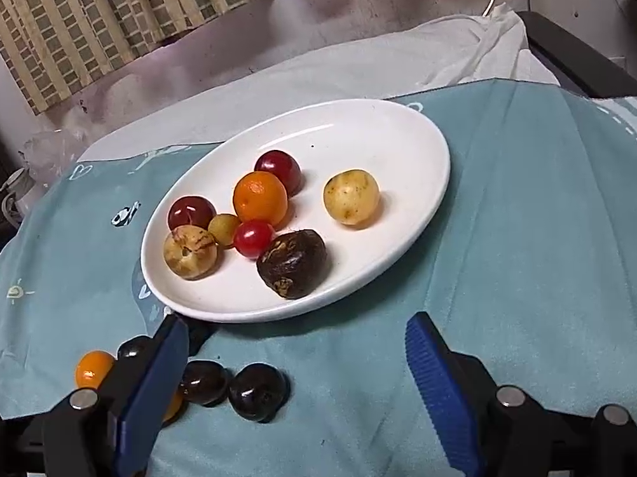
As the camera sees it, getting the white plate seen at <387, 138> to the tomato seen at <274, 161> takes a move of 4 inches left, 1 inch down and 0 inches back.
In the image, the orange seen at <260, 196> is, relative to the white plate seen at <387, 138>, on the left.
